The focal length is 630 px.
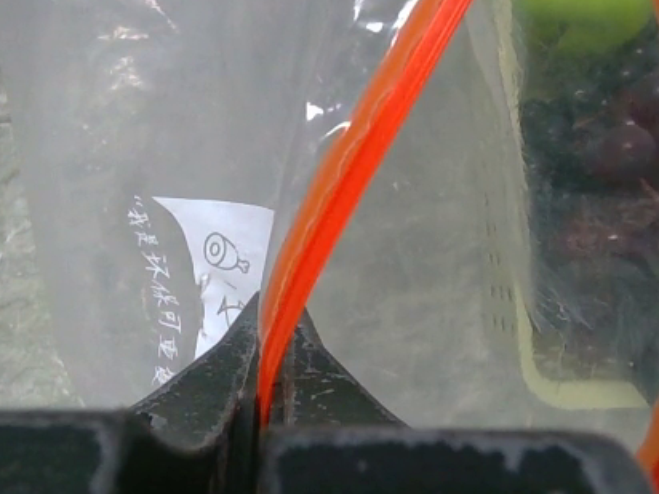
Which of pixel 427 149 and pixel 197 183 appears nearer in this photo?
pixel 197 183

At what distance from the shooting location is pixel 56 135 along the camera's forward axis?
323 mm

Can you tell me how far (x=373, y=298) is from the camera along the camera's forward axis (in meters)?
0.328

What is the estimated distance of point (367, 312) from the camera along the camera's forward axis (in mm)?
328

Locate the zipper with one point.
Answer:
(403,85)

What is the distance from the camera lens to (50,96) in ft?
1.063

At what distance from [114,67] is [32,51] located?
4.7 centimetres

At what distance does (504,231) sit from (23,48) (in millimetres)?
270

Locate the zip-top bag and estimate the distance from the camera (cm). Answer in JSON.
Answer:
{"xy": [147, 85], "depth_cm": 32.0}

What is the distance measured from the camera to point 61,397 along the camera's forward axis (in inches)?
12.63

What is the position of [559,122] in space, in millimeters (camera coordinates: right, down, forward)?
(105, -57, 289)

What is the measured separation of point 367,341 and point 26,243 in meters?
0.186

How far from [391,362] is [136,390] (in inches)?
5.16

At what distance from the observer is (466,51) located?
332mm

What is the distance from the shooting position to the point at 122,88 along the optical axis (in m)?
0.321

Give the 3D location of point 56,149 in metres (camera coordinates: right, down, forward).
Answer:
(-0.144, -0.051, 0.323)

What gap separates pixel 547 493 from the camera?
1.26 inches
